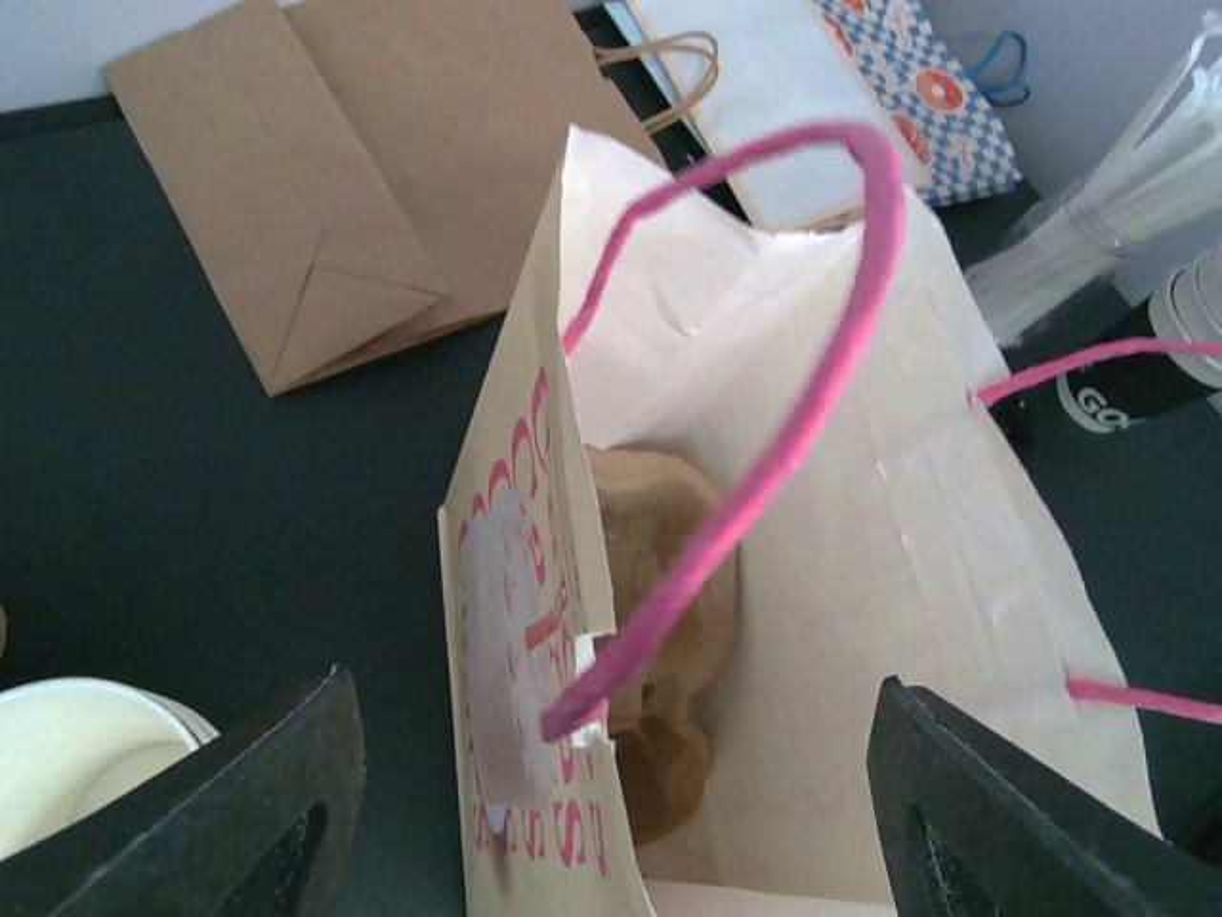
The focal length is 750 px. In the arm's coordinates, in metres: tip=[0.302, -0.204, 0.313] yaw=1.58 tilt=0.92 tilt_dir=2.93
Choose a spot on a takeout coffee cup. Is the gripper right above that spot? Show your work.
Takeout coffee cup: pixel (83, 740)
Going straight down, the gripper lands at: (448, 791)
Offset right in the image ≈ -0.136 m
Offset up in the image ≈ 0.011 m
Image right, in the arm's axes = (cos(yaw), sin(yaw)) = (cos(1.58), sin(1.58)) = (-0.009, 1.000)
Image up, in the arm's axes = (-sin(yaw), cos(yaw)) = (-1.000, -0.009)
Move = offset right * image right + offset up * image up = -0.136 * (-0.009, 1.000) + 0.011 * (-1.000, -0.009) = (-0.010, -0.136) m
Goal = tip + move = (0.302, -0.204) + (-0.010, -0.136) = (0.292, -0.340) m
Length of the move = sqrt((-0.010)^2 + (-0.136)^2) = 0.136 m
Lined up (within 0.02 m)? 0.136 >= 0.02, so no
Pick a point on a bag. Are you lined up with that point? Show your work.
Bag: pixel (711, 371)
Going straight down, the gripper lands at: (448, 791)
Offset right in the image ≈ 0.068 m
Offset up in the image ≈ 0.140 m
Image right, in the arm's axes = (cos(yaw), sin(yaw)) = (cos(1.58), sin(1.58)) = (-0.009, 1.000)
Image up, in the arm's axes = (-sin(yaw), cos(yaw)) = (-1.000, -0.009)
Move = offset right * image right + offset up * image up = 0.068 * (-0.009, 1.000) + 0.140 * (-1.000, -0.009) = (-0.141, 0.067) m
Goal = tip + move = (0.302, -0.204) + (-0.141, 0.067) = (0.161, -0.137) m
Length of the move = sqrt((-0.141)^2 + 0.067^2) = 0.156 m
Lined up (within 0.02 m)? 0.156 >= 0.02, so no
